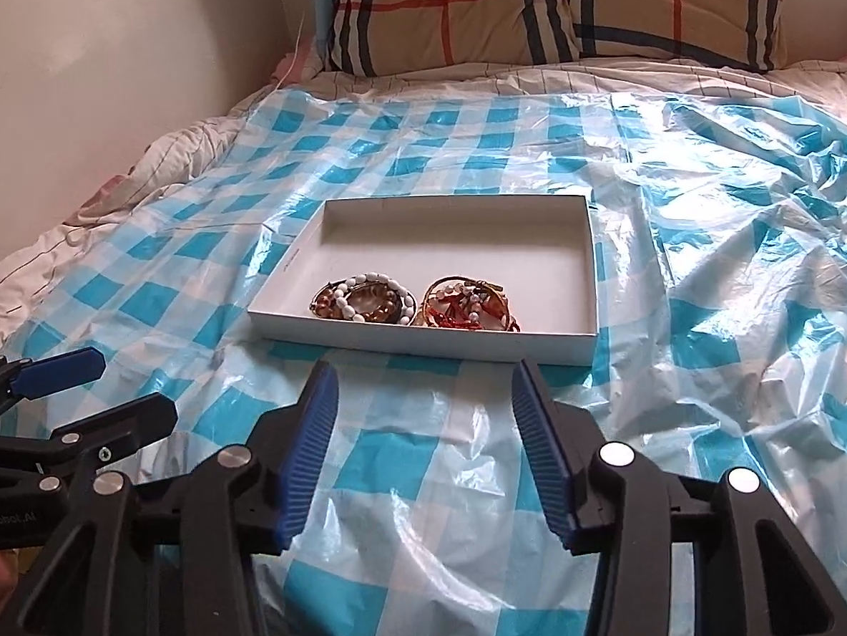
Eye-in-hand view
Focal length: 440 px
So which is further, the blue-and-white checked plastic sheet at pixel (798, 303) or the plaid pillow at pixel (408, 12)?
The plaid pillow
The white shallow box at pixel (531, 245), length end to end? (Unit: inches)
About 12.0 inches
